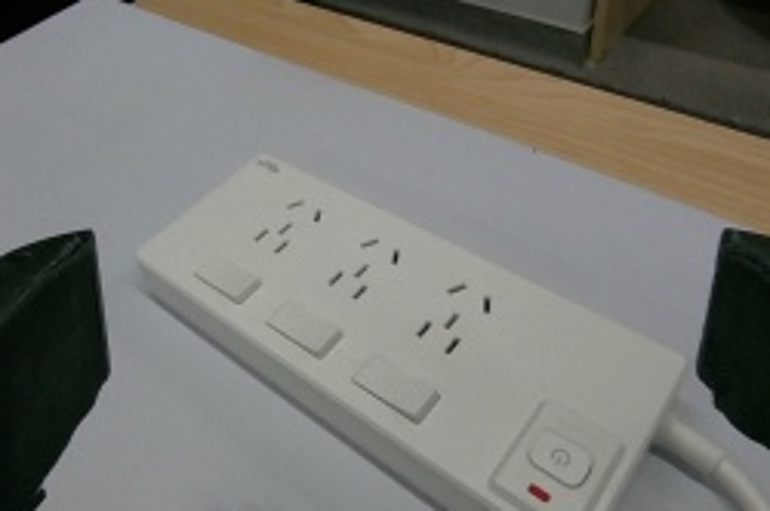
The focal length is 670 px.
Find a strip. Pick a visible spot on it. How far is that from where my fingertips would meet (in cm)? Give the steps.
Where the fingertips would meet: at (396, 251), depth ≈ 11.2 cm
Strip: at (401, 352), depth ≈ 24.6 cm
Forward = object depth - fingertip depth = 24.6 - 11.2 = 13.4 cm
Right of the fingertips ≈ 1.2 cm
Down from the fingertips ≈ 4.5 cm
Distance = sqrt(forward^2 + right^2 + down^2) = sqrt(13.4^2 + 1.2^2 + 4.5^2) = 14.2 cm
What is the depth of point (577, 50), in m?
1.52
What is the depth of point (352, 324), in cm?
25.7
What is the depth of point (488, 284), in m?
0.26
